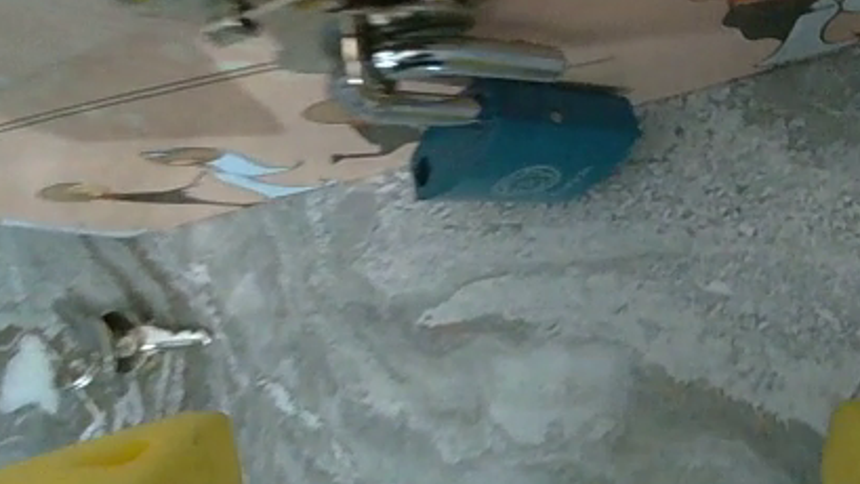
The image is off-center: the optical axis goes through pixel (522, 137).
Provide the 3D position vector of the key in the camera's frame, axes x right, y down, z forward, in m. (-0.080, 0.043, 0.172)
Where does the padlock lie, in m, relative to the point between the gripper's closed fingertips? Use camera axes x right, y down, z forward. (-0.001, -0.035, 0.016)
